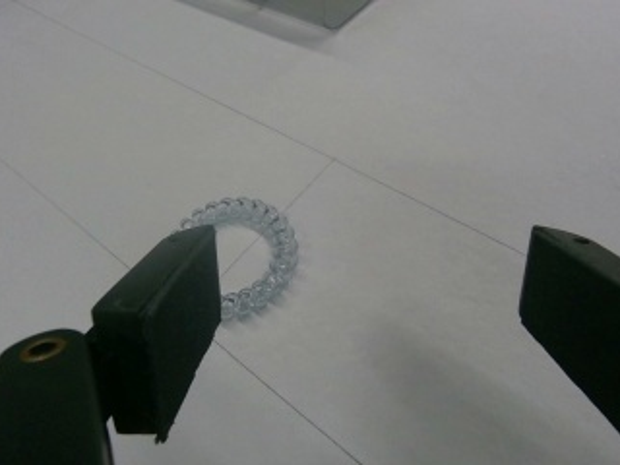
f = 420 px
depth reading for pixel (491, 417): 13 centimetres
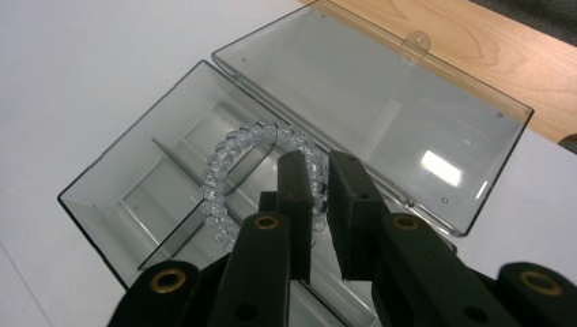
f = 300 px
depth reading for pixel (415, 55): 22 centimetres
